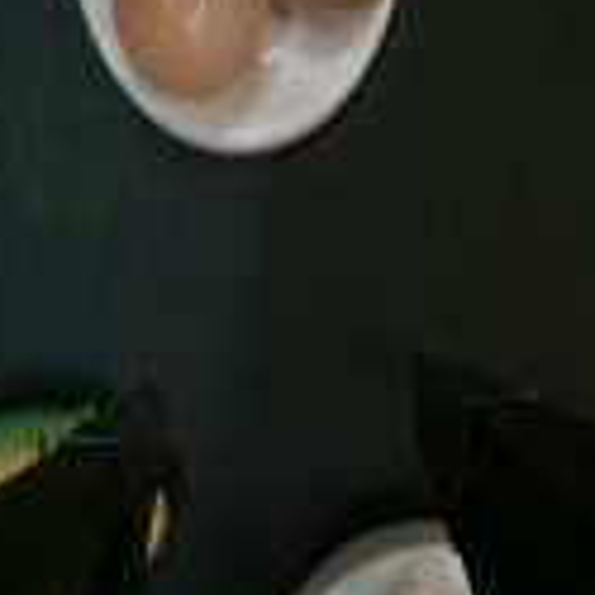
[INFO] depth reading for the point at x=159, y=268 (centimetres): 28.9
[INFO] the point at x=302, y=178 camera distance (centimetres): 28.7
[INFO] distance from the point at x=159, y=268 to the point at x=140, y=145 (centimetres): 3.7
[INFO] estimated depth of the point at x=164, y=287 (centimetres): 29.1
[INFO] measured depth of the point at x=283, y=240 (centimetres): 29.1
[INFO] the point at x=302, y=178 to the point at x=164, y=287 straight line (centimetres): 6.3
[INFO] the point at x=140, y=145 depth from viewpoint (centimetres): 27.9
